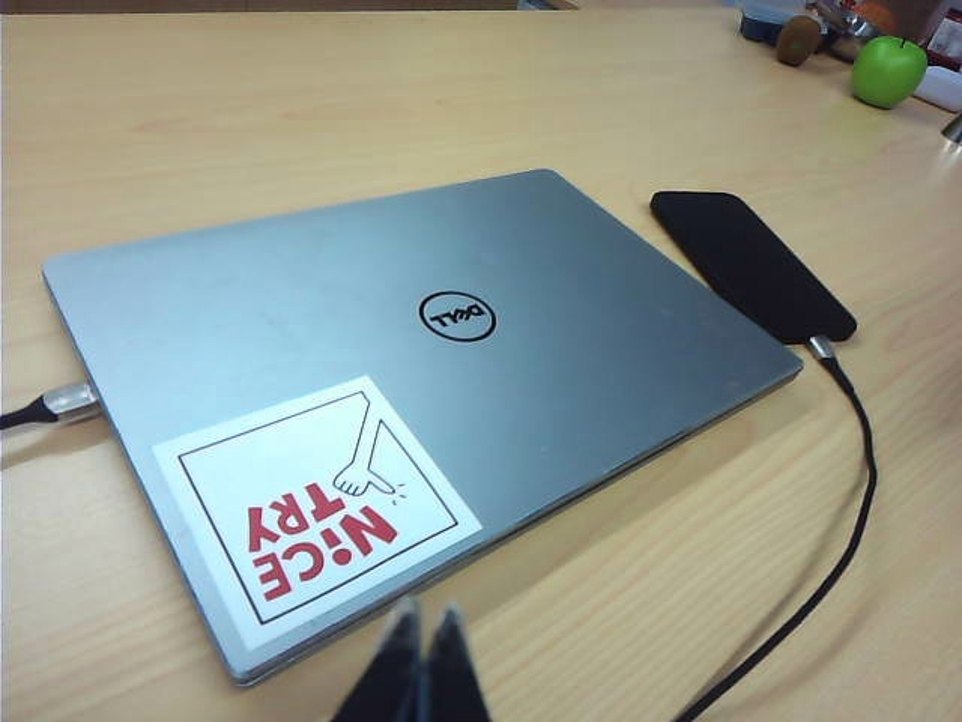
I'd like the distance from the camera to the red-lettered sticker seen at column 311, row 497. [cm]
25.4 cm
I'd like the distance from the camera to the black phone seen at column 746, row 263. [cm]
47.1 cm
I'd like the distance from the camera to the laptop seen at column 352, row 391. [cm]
29.7 cm
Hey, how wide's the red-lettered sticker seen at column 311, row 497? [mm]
90 mm
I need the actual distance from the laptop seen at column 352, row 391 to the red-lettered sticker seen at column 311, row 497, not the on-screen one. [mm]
57 mm
